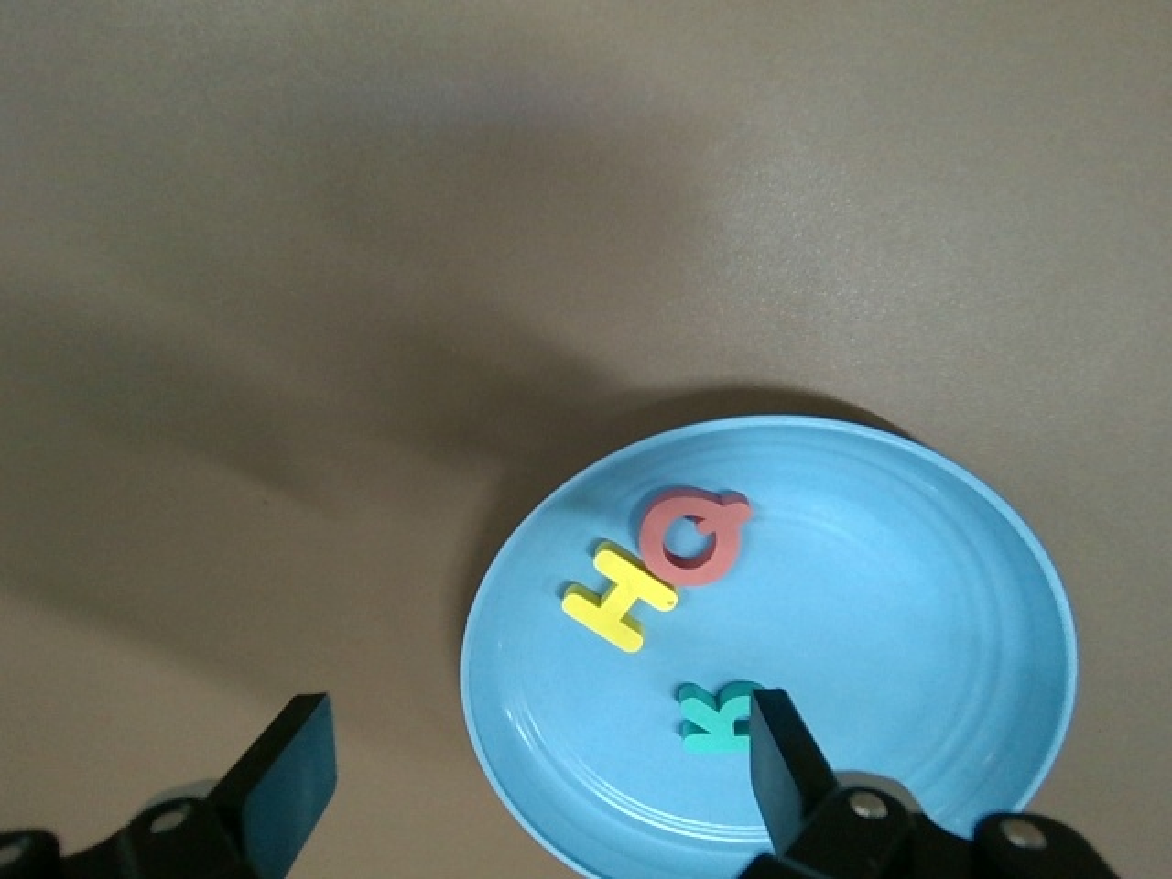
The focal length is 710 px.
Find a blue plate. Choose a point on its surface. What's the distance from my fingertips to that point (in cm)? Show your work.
Where the fingertips would meet: at (543, 700), depth ≈ 16.4 cm
Blue plate: at (953, 550), depth ≈ 22.8 cm
Forward = object depth - fingertip depth = 22.8 - 16.4 = 6.4 cm
Right of the fingertips ≈ 12.8 cm
Down from the fingertips ≈ -2.5 cm
Distance = √(forward² + right² + down²) = √(6.4² + 12.8² + (-2.5)²) = 14.5 cm
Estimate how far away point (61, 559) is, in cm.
26.1
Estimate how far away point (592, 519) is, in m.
0.231
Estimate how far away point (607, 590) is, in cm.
24.5
